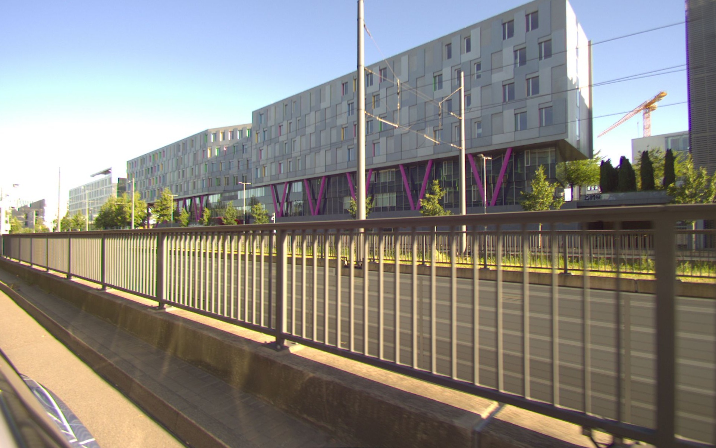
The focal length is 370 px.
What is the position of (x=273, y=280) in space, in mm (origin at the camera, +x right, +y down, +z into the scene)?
(-3378, 2431, 15965)

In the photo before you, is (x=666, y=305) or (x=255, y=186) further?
(x=255, y=186)

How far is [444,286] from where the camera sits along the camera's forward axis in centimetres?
1055

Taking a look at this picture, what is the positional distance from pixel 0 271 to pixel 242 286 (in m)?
9.07

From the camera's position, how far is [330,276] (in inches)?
538

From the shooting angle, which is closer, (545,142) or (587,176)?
(545,142)

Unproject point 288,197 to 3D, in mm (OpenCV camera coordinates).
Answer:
(-12807, -4845, 74135)

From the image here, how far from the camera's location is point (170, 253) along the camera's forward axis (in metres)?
4.36

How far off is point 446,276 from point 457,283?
0.40m

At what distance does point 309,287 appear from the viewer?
1442 centimetres

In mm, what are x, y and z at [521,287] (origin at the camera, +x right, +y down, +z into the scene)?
(4175, 1556, 9194)

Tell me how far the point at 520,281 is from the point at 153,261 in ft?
27.1

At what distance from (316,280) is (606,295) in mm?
9085

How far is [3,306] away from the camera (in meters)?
8.09

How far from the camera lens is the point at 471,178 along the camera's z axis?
49.6 metres

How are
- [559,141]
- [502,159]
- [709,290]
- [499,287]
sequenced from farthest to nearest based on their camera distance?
1. [502,159]
2. [559,141]
3. [499,287]
4. [709,290]

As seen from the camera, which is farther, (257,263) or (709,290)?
(257,263)

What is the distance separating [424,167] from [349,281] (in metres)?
43.6

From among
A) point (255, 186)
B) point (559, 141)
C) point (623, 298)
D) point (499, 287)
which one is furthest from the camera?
point (255, 186)

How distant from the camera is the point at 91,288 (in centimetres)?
657

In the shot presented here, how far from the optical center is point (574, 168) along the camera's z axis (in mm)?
58873

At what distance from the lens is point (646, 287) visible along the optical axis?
763cm

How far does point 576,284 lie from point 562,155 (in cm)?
4764
